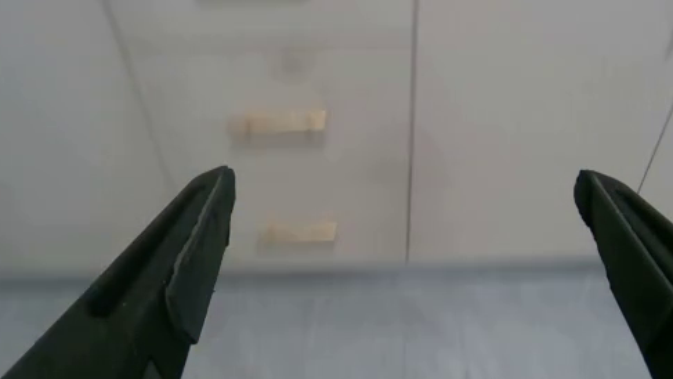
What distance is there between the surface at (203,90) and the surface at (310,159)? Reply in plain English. The distance separating the surface at (203,90) and the surface at (310,159) is roughly 19.9 centimeters.
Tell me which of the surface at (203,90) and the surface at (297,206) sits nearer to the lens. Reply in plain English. Looking at the surface at (203,90) and the surface at (297,206), what sits nearer the lens is the surface at (203,90).
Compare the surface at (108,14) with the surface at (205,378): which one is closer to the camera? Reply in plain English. Measured from the camera, the closer of the surface at (108,14) and the surface at (205,378) is the surface at (108,14).
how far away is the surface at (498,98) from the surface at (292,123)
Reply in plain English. distance from the surface at (292,123) to the surface at (498,98) is roughly 33.4 centimeters
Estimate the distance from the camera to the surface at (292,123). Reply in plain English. Looking through the camera, the surface at (292,123) is about 73.6 centimeters away.
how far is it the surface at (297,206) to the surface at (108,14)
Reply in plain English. As the crow flies, the surface at (297,206) to the surface at (108,14) is 41.4 centimeters.
